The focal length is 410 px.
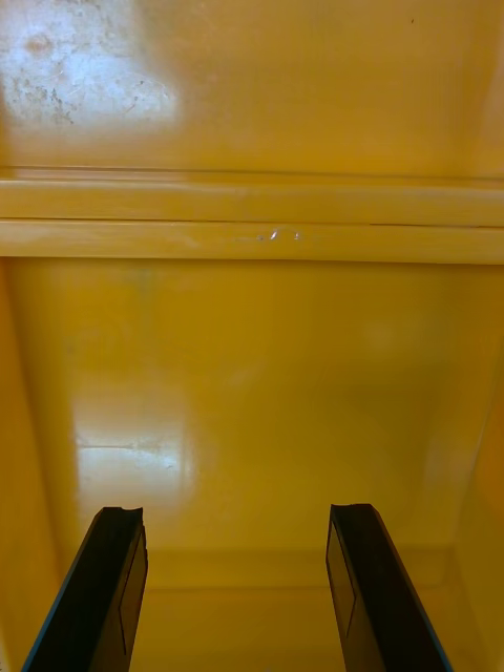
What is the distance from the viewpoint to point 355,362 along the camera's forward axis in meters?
0.258

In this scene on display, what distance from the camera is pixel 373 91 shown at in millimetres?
208

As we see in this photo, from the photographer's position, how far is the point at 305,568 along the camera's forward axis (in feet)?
1.034

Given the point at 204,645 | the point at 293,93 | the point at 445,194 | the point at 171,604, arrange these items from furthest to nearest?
the point at 171,604
the point at 204,645
the point at 293,93
the point at 445,194

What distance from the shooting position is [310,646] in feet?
0.947

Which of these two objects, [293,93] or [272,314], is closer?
[293,93]

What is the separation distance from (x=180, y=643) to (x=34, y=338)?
23.7 cm

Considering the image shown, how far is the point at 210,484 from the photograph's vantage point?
28.8 cm

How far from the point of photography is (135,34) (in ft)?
0.648

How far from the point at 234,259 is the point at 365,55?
0.128 m

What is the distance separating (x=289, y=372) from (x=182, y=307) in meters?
0.078

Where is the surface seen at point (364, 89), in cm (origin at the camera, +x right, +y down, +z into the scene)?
(6.2, -12.0, 20.8)

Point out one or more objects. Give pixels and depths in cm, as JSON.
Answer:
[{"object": "bare yellow bin floor", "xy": [252, 369], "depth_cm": 25.8}]

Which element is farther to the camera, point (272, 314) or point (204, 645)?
point (204, 645)

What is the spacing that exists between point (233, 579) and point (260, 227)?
28.1cm

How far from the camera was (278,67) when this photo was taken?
20.4 cm

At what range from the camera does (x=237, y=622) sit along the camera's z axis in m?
0.302

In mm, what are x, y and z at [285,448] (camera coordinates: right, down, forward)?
(29, 83, 279)
